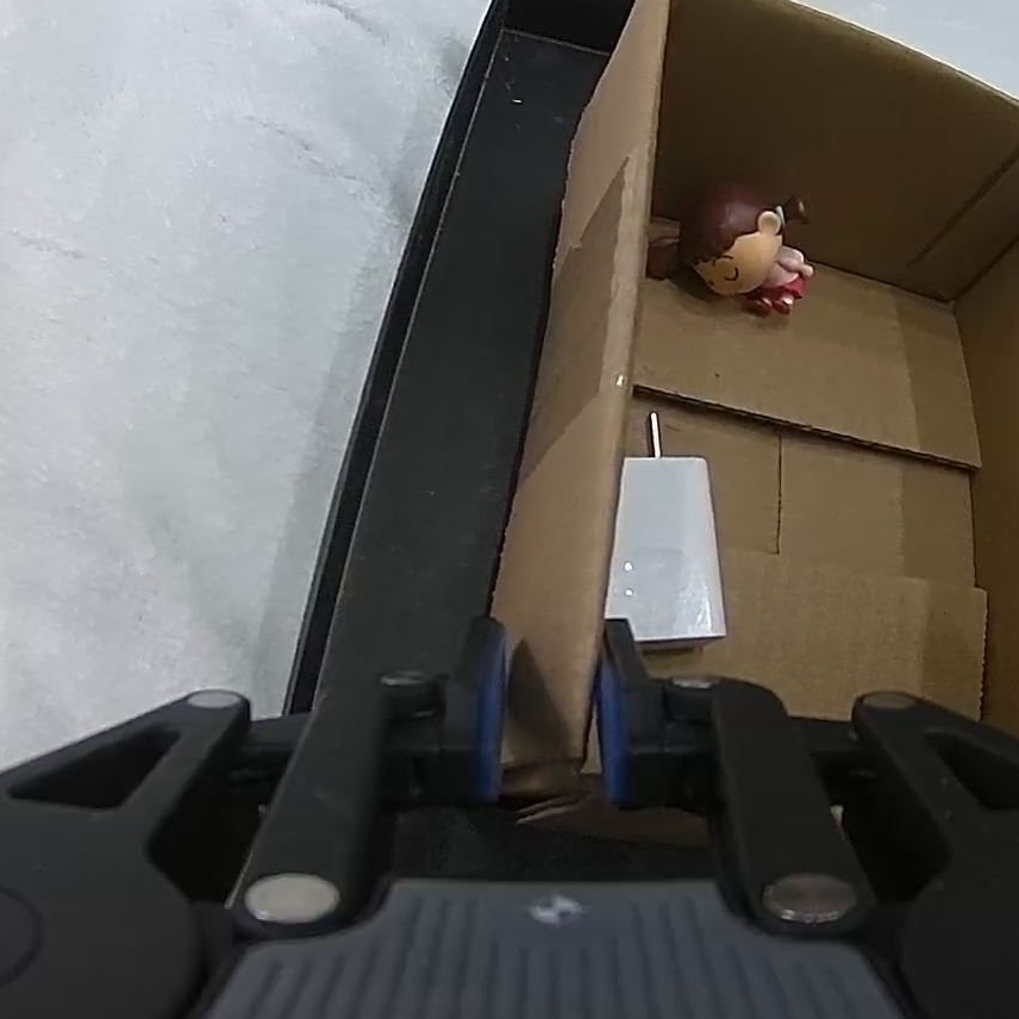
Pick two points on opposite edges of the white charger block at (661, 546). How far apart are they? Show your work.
Real size ≈ 4.5 cm
Endpoints: (656, 457), (667, 647)
Apparent size = √((667 − 656)² + (647 − 457)²) = 190 px
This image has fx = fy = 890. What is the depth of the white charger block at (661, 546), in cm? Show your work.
Depth = focal length × real size ÷ apparent size = 890 × 4.5 ÷ 190 = 21.1 cm
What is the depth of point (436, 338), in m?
0.250
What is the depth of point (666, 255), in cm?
25.8
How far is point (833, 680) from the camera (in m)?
0.220
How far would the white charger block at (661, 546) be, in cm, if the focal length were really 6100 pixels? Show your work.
Depth = focal length × real size ÷ apparent size = 6100 × 4.5 ÷ 190 = 144.5 cm
